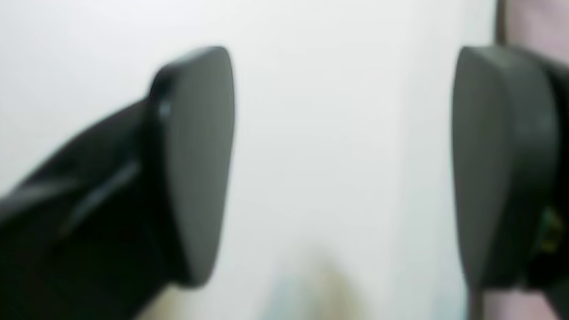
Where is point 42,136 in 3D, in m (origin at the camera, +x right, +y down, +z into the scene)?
(-0.064, -0.007, 0.161)

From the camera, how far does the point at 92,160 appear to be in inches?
3.30

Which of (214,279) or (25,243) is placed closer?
(25,243)

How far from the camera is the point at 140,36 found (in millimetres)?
170

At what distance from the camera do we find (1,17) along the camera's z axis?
0.16m

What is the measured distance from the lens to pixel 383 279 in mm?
182

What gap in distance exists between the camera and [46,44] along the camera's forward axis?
0.537ft

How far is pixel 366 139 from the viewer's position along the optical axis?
184mm

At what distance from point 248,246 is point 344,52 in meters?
0.07

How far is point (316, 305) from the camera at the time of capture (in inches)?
6.92

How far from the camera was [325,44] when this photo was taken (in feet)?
0.60

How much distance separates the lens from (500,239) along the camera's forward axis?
8.5cm

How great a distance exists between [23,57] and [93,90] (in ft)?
0.06

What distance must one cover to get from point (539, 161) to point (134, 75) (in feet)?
0.40

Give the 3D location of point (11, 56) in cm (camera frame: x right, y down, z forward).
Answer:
(-7.2, -2.8, 16.1)

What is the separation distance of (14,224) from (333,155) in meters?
0.12

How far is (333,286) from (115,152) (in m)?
0.11

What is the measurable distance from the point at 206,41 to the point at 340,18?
0.146ft

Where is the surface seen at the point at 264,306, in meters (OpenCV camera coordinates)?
(-0.005, 0.042, 0.172)
